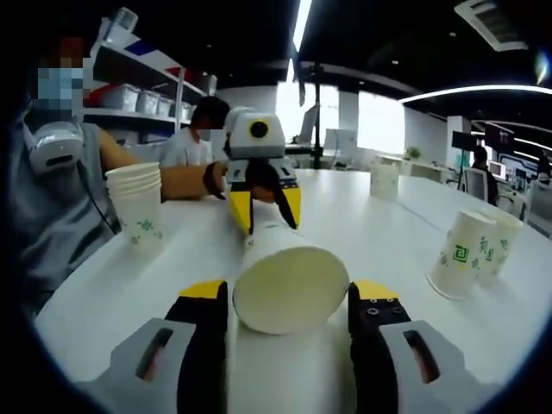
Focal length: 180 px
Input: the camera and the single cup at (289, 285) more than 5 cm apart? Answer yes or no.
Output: yes
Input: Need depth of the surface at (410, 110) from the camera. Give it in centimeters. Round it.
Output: The depth is 417 cm.
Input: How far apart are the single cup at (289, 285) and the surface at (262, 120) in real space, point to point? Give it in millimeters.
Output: It comes to 191 mm.
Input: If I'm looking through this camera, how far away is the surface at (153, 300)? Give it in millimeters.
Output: 116 mm from the camera.
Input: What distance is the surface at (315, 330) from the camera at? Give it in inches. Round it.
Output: Maybe 4 in.
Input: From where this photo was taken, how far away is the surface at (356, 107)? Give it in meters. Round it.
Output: That's 4.32 m.
